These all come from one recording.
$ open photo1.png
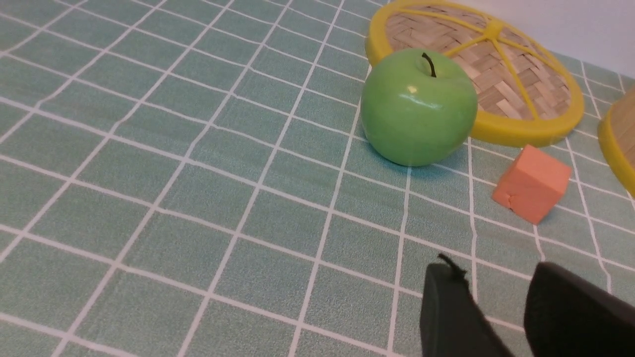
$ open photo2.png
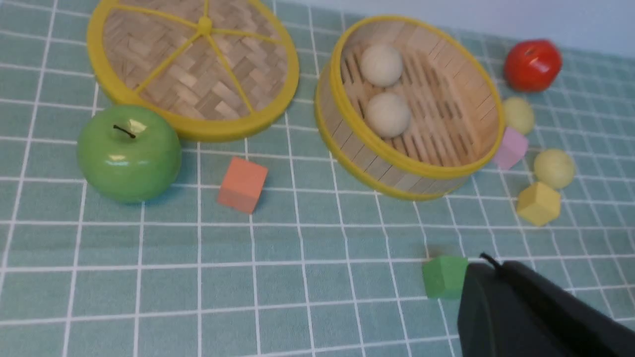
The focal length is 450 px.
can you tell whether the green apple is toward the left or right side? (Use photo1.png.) right
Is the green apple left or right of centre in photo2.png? left
